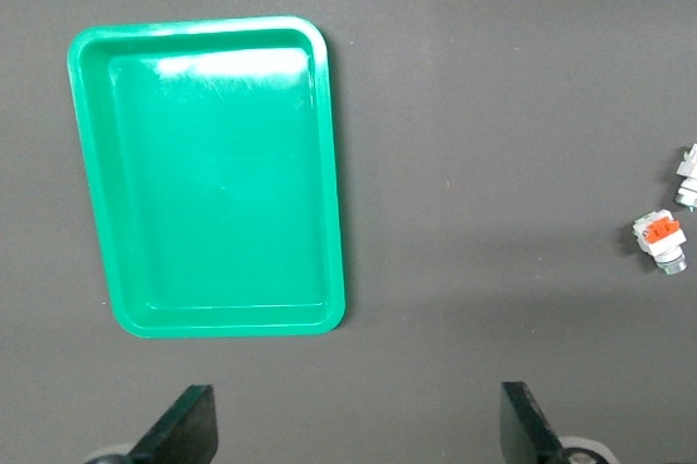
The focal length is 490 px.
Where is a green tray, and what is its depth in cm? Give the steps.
Location: (212, 175)
Edge pixels: (195, 22), (218, 335)
Span in the image = sqrt((218 - 195)^2 + (335 - 22)^2) = 314 px
Actual span: about 33.0 cm
Distance = focal length * actual span / span in the image = 490 * 33.0 / 314 = 51.5 cm
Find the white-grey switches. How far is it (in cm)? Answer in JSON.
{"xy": [661, 240], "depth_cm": 50.1}
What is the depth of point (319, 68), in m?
0.479
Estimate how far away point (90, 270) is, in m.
0.567
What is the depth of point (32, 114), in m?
0.528
